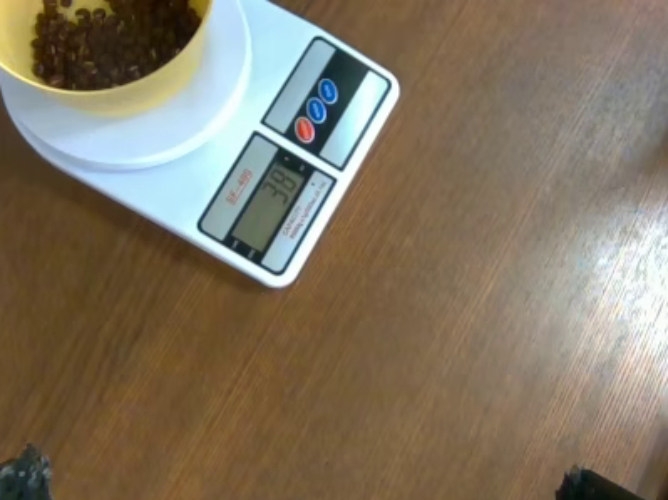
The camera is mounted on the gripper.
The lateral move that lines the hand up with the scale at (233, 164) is 4.4 centimeters to the left.
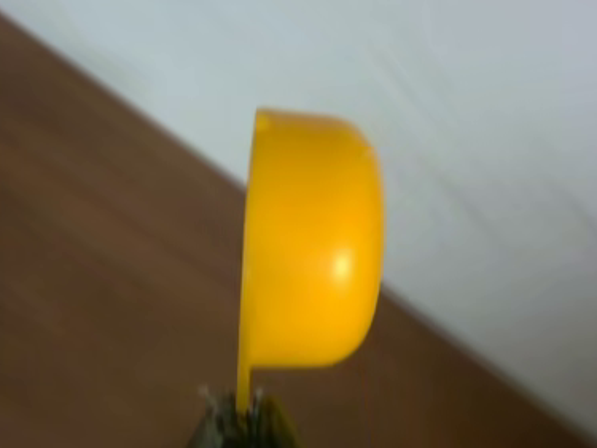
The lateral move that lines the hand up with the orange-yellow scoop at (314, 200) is 1.2 centimeters to the right.
